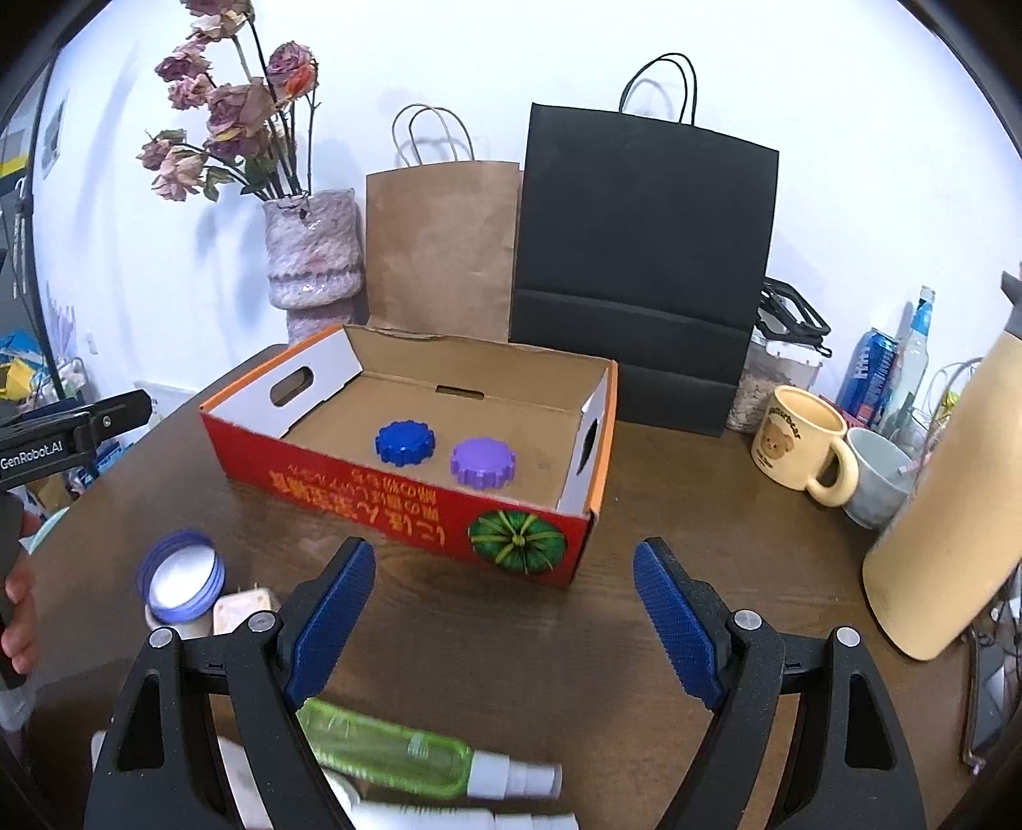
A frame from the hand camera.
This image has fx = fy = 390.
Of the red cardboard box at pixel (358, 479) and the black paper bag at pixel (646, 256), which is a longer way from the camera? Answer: The black paper bag.
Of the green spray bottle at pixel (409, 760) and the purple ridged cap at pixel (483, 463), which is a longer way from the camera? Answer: The purple ridged cap.
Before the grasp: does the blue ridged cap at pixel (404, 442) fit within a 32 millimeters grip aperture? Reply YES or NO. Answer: NO.
